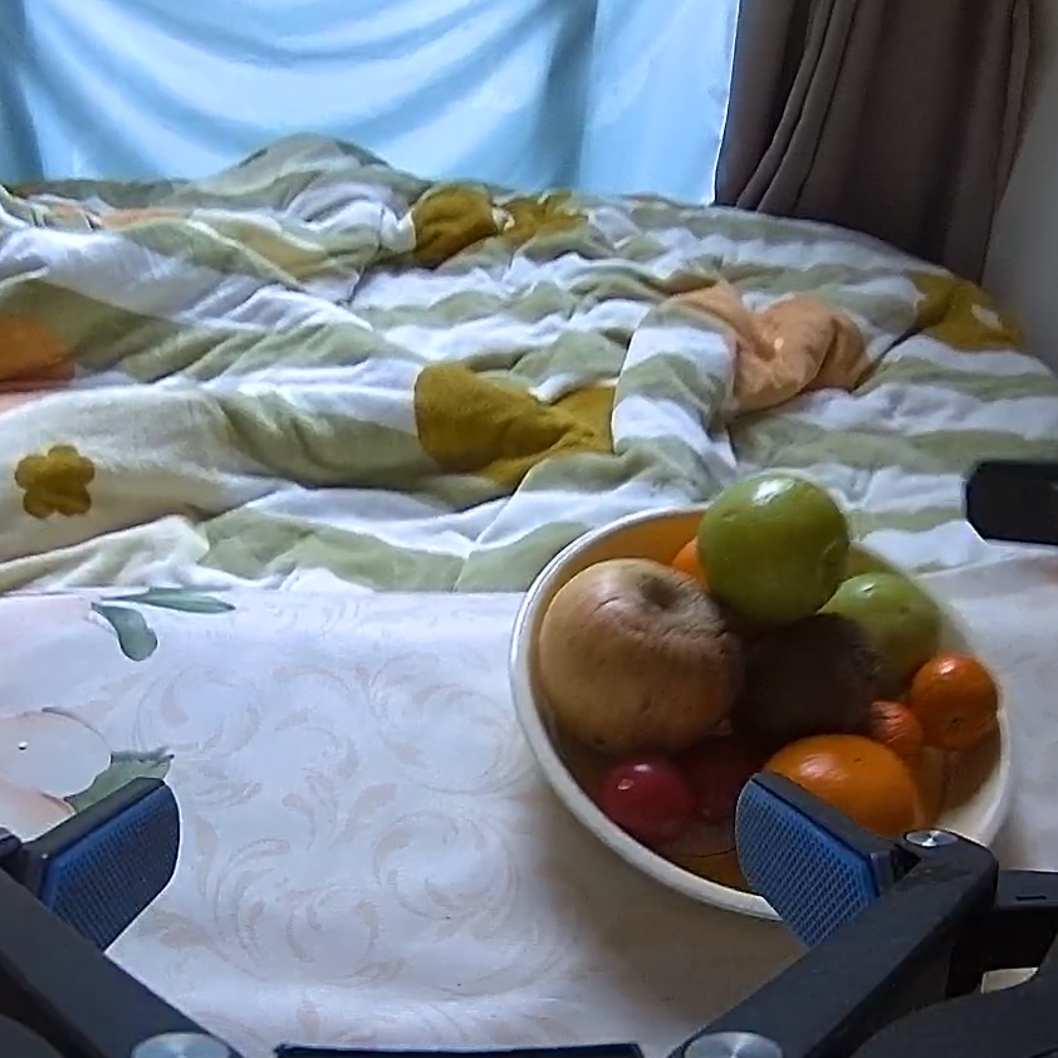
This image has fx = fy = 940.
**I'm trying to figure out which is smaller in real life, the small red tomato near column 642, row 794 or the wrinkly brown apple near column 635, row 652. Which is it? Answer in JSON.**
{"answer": "small red tomato"}

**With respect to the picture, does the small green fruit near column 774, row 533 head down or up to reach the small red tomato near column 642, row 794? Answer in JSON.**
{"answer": "down"}

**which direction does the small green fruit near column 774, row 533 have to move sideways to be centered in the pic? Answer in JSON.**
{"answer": "left"}

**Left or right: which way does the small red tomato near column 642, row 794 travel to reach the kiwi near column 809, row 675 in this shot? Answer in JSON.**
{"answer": "right"}

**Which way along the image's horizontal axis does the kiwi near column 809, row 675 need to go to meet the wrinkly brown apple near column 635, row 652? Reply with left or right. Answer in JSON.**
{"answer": "left"}

